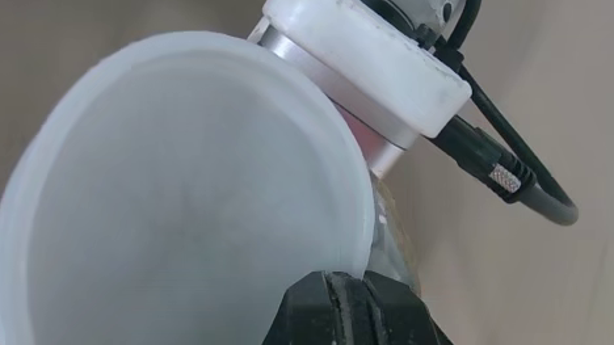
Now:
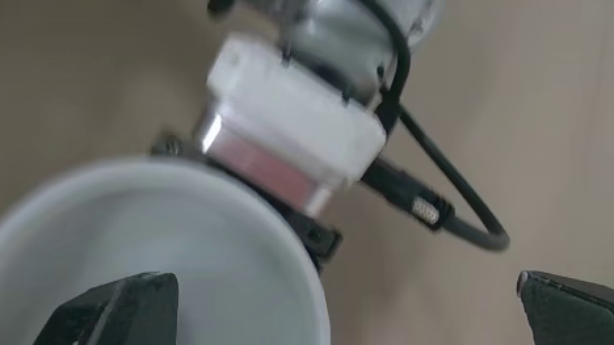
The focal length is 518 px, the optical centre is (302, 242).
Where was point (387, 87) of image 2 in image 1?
[448, 32]
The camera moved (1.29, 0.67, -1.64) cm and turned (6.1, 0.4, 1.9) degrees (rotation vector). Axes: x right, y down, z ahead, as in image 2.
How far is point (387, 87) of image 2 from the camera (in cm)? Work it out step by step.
In image 1: (448, 32)
Lens distortion: small
With the camera's turn undone = (448, 32) rotated by (-6.1, -0.4, -1.9) degrees = (433, 90)
Parallax in x = 433 - 387 = 46 px
Pixels from centre = 433 - 302 = 131 px
Depth = (focal length × move right - pixels from centre × move ahead) / parallax = (518 × 1.29 - 131 × (-1.64)) / 46 = (668.22 - (-214.84)) / 46 = 883.06 / 46 = 19.2 cm
